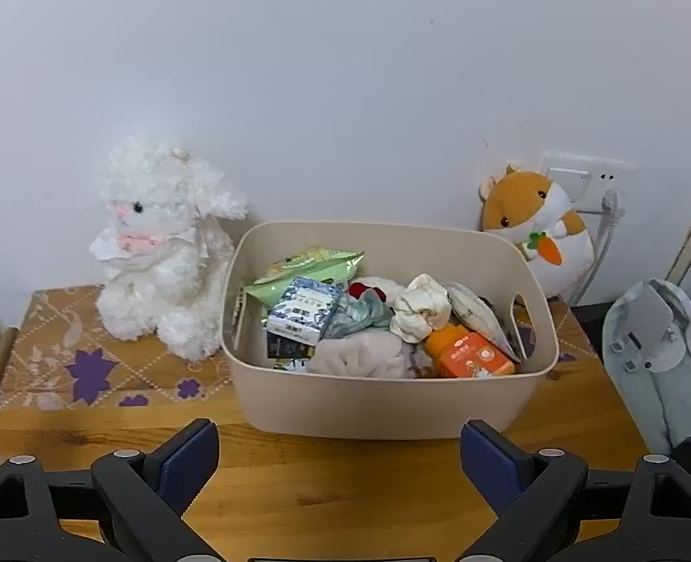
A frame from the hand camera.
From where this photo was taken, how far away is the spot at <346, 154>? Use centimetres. 53.5
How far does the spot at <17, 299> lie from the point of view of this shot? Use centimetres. 56.1
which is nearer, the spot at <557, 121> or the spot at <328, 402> spot at <328, 402>
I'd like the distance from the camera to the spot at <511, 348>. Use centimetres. 44.9
